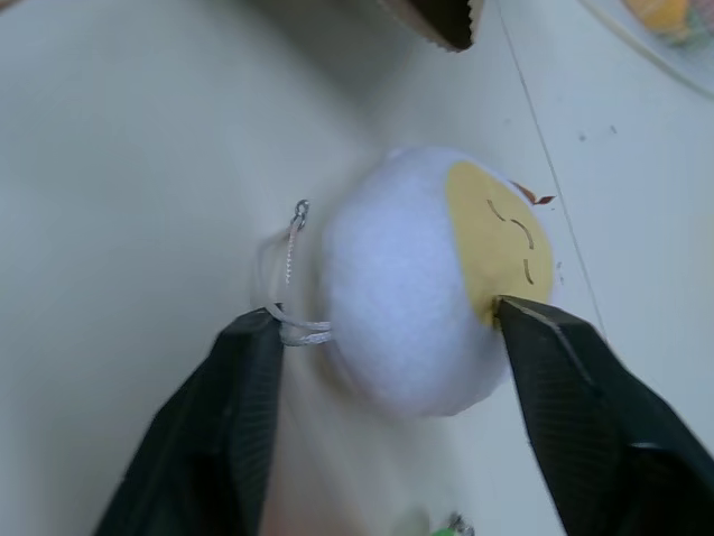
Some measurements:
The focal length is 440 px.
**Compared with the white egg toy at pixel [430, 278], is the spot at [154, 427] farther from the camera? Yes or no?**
No.

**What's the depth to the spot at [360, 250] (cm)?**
9.9 cm.

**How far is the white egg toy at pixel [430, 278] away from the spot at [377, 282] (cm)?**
1.2 cm.

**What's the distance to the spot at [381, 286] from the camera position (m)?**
0.095 m.

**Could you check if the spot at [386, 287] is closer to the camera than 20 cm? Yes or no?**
Yes.

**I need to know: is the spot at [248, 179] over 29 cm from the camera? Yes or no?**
No.

